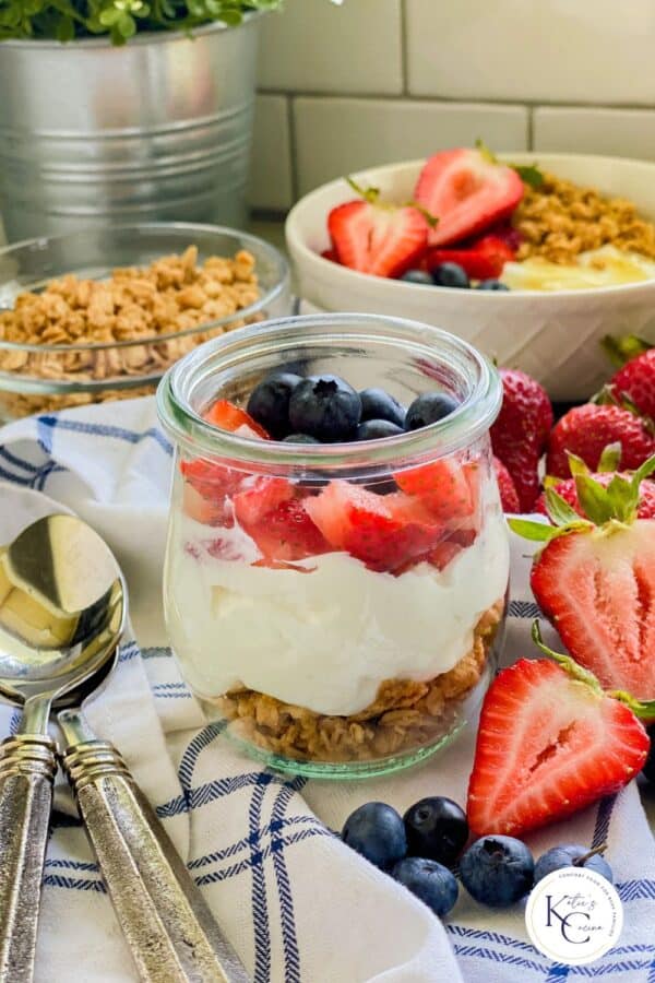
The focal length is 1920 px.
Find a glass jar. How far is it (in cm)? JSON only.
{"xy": [337, 551], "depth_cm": 37.7}
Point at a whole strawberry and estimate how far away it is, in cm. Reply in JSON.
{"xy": [522, 431], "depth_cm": 49.5}
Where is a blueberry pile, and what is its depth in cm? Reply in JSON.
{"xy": [442, 849], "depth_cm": 38.2}
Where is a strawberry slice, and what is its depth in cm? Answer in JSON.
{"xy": [374, 525], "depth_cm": 37.5}
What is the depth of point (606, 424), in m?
0.483
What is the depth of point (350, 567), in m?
0.379
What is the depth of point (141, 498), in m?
0.489
